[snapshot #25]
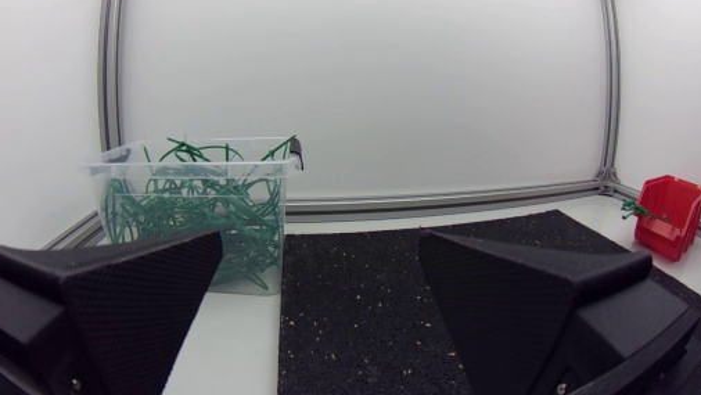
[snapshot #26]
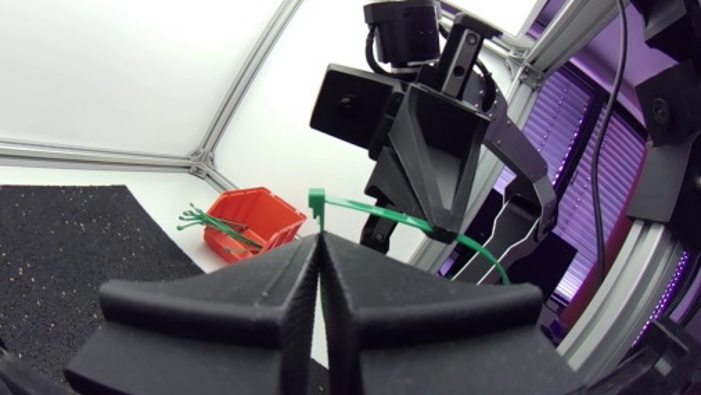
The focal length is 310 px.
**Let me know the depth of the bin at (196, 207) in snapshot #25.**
Roughly 31.5 centimeters.

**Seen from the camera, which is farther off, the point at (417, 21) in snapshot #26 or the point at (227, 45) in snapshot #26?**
The point at (227, 45) in snapshot #26.

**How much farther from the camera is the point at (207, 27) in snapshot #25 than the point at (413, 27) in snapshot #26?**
28.8 centimeters.

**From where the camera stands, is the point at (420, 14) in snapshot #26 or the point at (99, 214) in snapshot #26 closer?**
The point at (420, 14) in snapshot #26.

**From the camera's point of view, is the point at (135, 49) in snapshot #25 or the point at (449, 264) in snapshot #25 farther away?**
The point at (135, 49) in snapshot #25.

